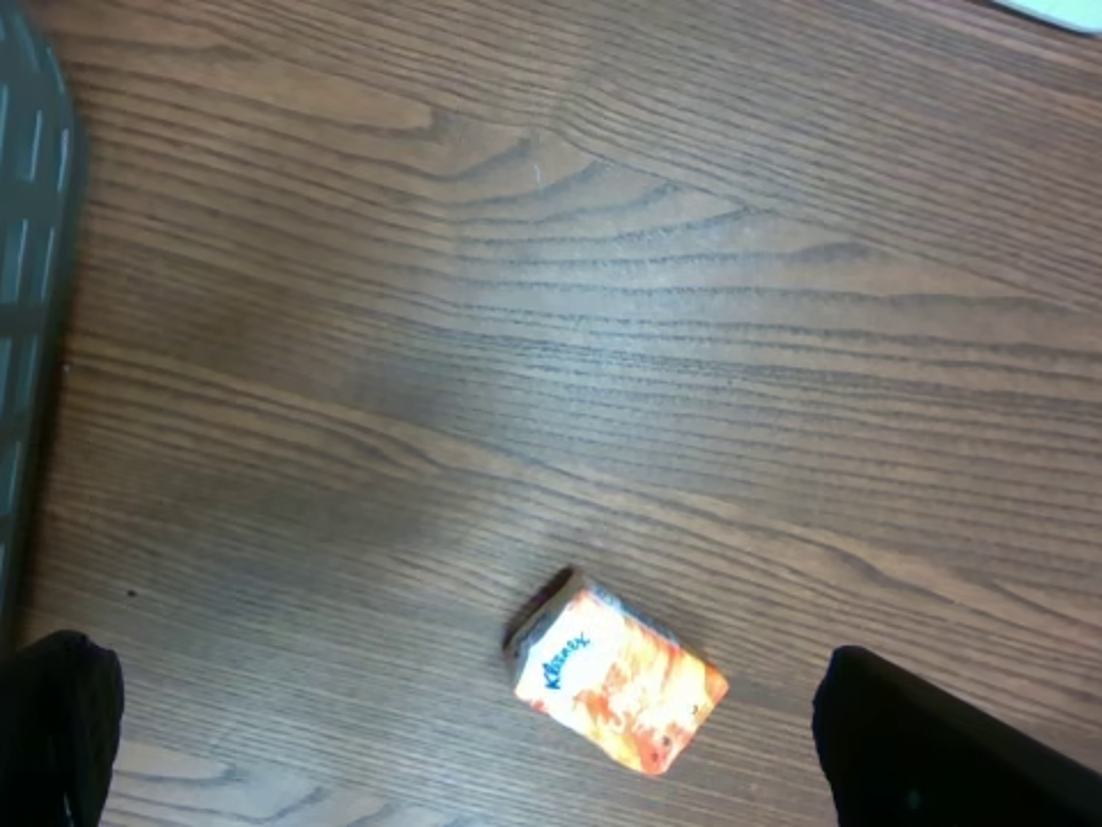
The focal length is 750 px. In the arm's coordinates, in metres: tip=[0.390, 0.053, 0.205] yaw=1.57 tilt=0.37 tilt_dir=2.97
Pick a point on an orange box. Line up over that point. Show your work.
Orange box: at (607, 674)
Spot straight below the gripper: (424, 452)
Error right in the image ≈ 0.072 m
Error up in the image ≈ -0.085 m
Image right, in the arm's axes = (cos(yaw), sin(yaw)) = (cos(1.57), sin(1.57)) = (0.001, 1.000)
Image up, in the arm's axes = (-sin(yaw), cos(yaw)) = (-1.000, 0.001)
Move = error right · image right + error up · image up = 0.072 · (0.001, 1.000) + (-0.085) · (-1.000, 0.001) = (0.085, 0.072) m
Goal = tip + move = (0.390, 0.053) + (0.085, 0.072) = (0.475, 0.125) m
Length of the move = √(0.085² + 0.072²) = 0.111 m
Lined up before moving (within 0.02 m)? 0.111 ≥ 0.02, so no
